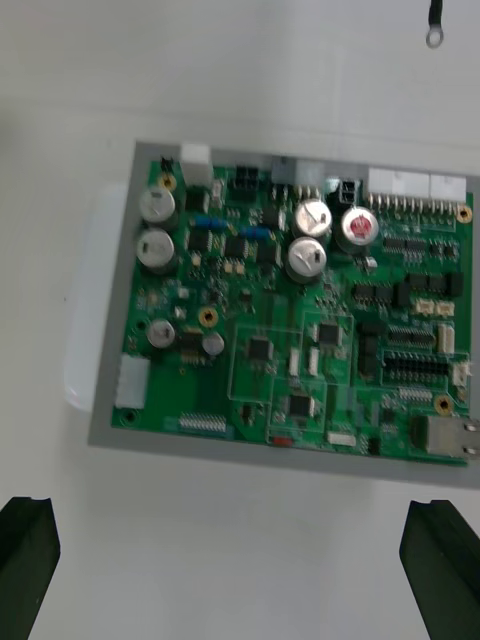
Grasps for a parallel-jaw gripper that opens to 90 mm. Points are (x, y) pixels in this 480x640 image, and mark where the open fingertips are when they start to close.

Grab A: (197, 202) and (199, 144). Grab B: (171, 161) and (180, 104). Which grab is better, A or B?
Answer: A

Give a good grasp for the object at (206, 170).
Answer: [[172, 167], [224, 175]]

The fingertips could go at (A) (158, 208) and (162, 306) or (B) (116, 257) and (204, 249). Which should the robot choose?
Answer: B

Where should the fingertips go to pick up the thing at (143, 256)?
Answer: [[97, 264], [222, 246]]

